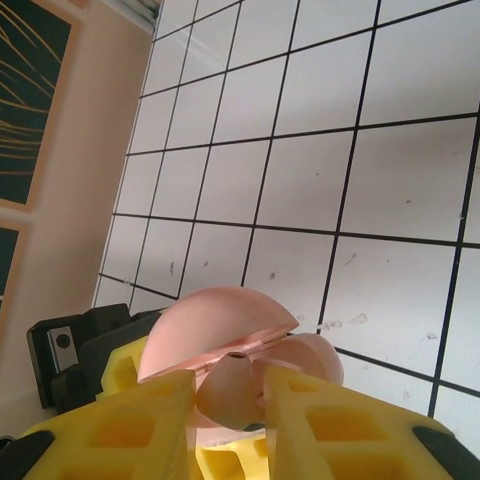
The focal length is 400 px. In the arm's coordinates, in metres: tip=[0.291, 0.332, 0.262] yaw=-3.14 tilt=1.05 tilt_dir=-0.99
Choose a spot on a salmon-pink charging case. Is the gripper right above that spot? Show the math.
Salmon-pink charging case: at (224, 334)
Going straight down, the gripper lands at: (229, 389)
Error right in the image ≈ -0.002 m
Error up in the image ≈ 0.013 m
Image right, in the arm's axes = (cos(yaw), sin(yaw)) = (cos(-3.14), sin(-3.14)) = (-1.000, -0.002)
Image up, in the arm's axes = (-sin(yaw), cos(yaw)) = (0.002, -1.000)
Move = error right × image right + error up × image up = -0.002 × (-1.000, -0.002) + 0.013 × (0.002, -1.000) = (0.002, -0.013) m
Goal = tip + move = (0.291, 0.332) + (0.002, -0.013) = (0.293, 0.319) m
Length of the move = √(0.002² + (-0.013)²) = 0.013 m
Lined up (within 0.02 m)? 0.013 < 0.02, so yes
